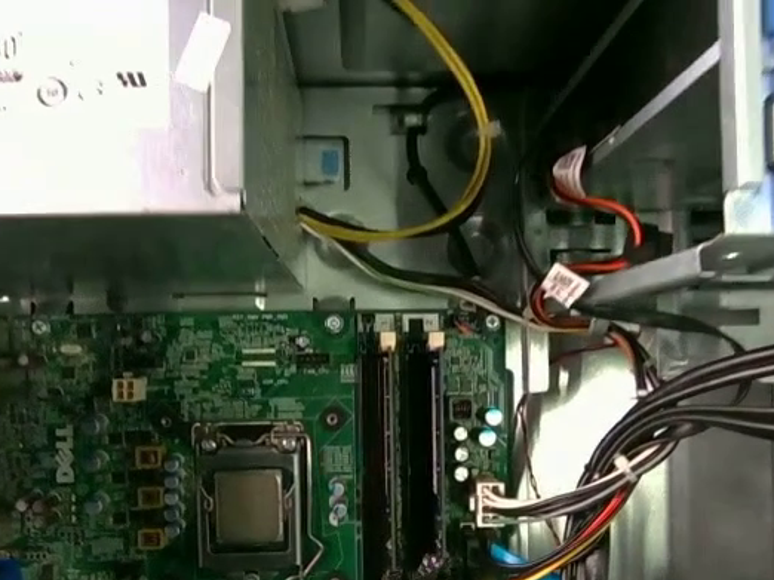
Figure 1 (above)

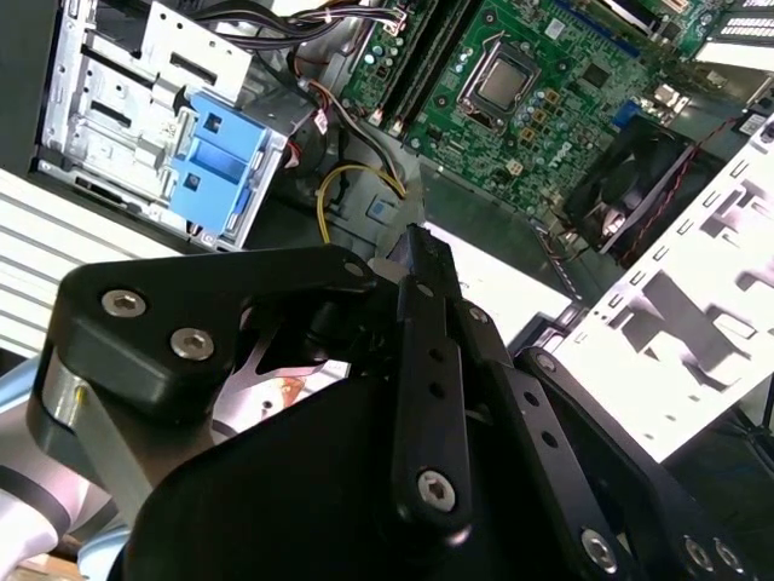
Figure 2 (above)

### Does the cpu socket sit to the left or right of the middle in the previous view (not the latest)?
Left

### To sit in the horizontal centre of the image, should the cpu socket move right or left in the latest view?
Left

